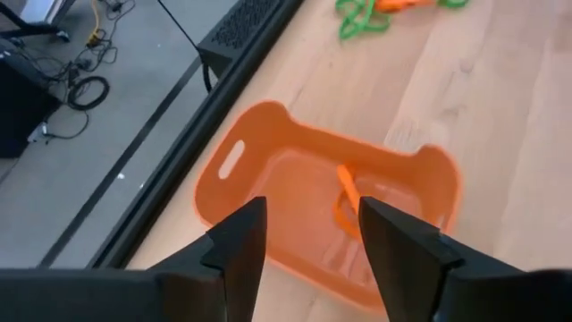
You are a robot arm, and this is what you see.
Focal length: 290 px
The lateral shift required before the jaws line up with the orange basket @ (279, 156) is 0.02 metres to the left.
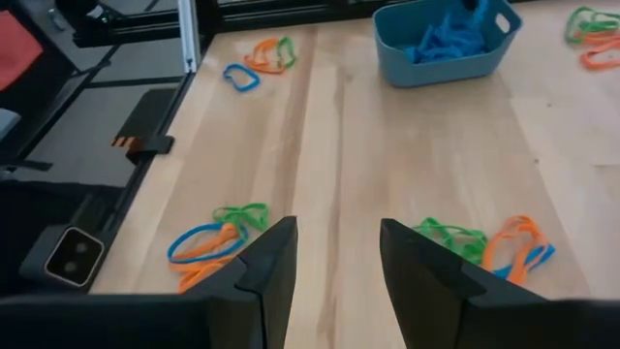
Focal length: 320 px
The lateral shift required before the jaws line up with the blue basket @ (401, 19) is 0.11 metres to the right.
